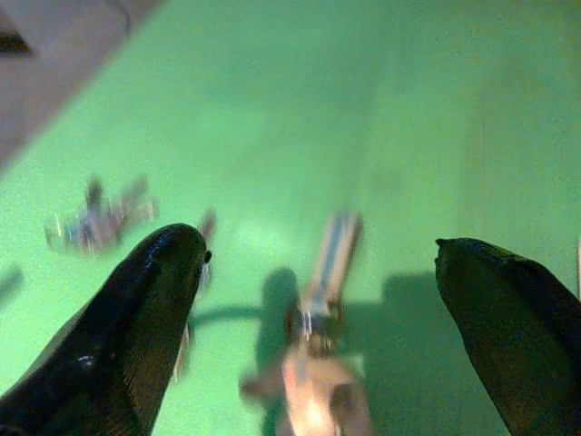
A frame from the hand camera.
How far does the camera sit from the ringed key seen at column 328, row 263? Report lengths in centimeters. ~16.7 centimeters
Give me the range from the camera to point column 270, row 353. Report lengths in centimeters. ~14.9 centimeters
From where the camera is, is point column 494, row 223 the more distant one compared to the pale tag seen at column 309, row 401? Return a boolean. true
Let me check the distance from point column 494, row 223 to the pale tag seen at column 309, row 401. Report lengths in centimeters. ~11.7 centimeters
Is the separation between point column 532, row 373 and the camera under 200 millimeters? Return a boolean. true
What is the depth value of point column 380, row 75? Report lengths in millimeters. ~237 millimeters
